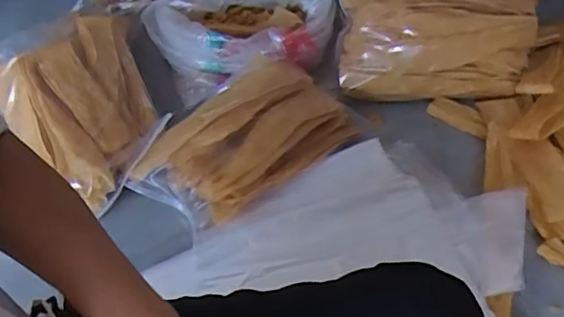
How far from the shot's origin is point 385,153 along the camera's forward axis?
3.547 ft

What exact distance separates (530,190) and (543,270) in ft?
0.450

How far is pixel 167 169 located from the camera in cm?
101.8

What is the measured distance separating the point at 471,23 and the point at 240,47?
0.455 metres

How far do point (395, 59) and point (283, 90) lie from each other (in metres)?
0.234

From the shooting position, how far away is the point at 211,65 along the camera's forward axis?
1.191 metres

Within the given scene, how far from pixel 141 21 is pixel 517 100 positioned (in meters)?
0.836

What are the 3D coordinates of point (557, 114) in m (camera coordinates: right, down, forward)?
(0.517, -0.082, 1.045)

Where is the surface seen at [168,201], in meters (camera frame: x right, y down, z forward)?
(-0.207, 0.078, 1.021)

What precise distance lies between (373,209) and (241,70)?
43.0 cm

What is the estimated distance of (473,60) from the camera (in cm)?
108.2

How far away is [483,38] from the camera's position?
42.11 inches

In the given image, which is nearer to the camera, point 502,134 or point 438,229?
point 438,229

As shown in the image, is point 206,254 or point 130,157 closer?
point 206,254

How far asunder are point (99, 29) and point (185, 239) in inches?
19.92

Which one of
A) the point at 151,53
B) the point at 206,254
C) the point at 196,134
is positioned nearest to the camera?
the point at 206,254

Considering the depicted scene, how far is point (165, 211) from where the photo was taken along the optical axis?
1.024 meters

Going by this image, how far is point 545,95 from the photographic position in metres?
1.091

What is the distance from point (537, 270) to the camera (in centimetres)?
92.8

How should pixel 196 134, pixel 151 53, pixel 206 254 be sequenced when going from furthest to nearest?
pixel 151 53, pixel 196 134, pixel 206 254

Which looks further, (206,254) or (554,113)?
(554,113)

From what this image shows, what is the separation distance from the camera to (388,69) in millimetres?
1124

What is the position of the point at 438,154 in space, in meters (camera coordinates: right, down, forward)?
(0.299, -0.007, 1.067)
